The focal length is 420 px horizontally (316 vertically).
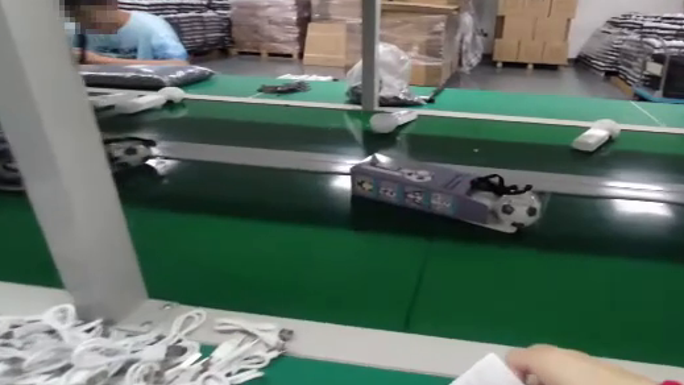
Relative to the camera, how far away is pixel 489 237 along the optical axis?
1.897 ft

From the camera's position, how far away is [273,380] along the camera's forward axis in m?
0.437

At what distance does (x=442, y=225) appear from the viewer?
0.628 metres

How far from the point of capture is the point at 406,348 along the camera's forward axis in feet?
1.391

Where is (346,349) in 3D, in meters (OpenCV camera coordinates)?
(0.011, 0.179, 0.439)

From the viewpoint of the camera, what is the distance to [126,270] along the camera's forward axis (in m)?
0.497

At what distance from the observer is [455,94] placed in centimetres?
128.4

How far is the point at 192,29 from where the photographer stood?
6.058 meters

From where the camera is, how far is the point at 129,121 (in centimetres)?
141.1

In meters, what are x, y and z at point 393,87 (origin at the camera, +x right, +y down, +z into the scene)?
(0.138, -0.393, 1.153)

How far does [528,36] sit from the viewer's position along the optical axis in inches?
177.90
